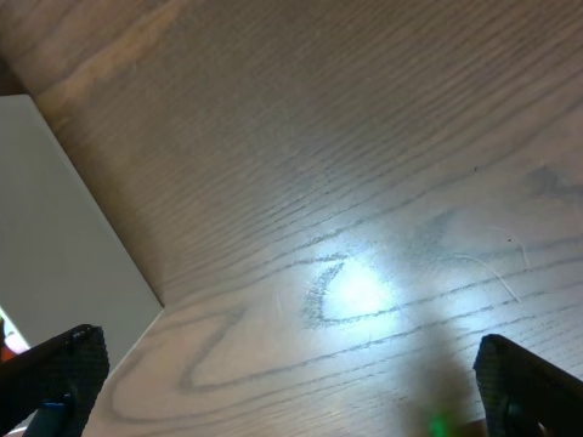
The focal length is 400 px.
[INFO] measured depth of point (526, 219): 24 centimeters
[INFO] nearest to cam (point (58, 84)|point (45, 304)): Point (45, 304)
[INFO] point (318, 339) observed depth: 30 centimeters
